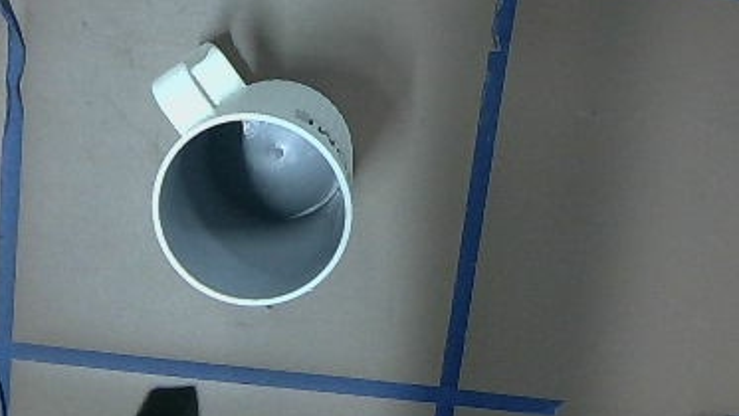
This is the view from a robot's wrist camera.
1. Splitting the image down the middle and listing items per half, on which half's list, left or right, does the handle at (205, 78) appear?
left
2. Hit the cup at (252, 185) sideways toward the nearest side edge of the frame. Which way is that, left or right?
left
